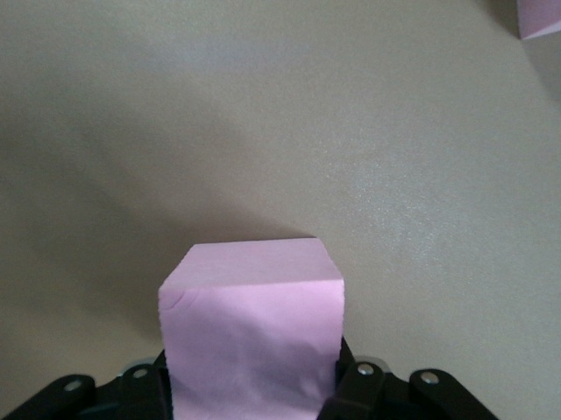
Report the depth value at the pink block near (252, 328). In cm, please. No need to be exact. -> 11 cm.
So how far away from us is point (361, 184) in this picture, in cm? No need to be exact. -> 17 cm.
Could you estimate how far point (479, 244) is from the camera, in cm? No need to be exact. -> 18 cm.
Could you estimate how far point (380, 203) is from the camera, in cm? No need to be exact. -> 17 cm.
